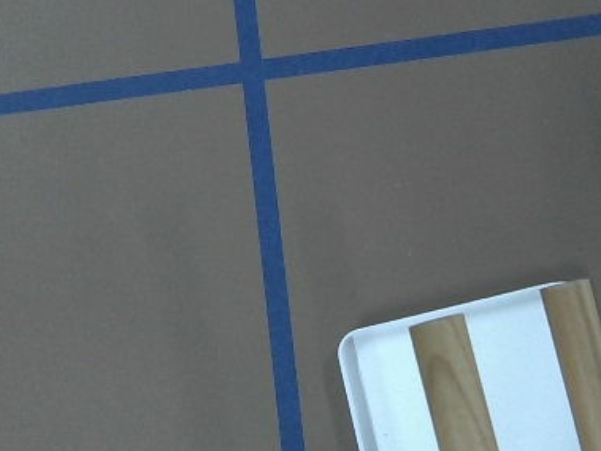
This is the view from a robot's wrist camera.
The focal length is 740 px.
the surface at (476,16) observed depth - 12.8 in
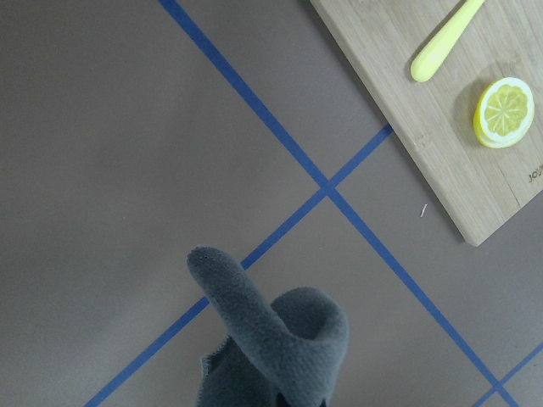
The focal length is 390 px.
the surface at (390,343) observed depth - 17.7 in
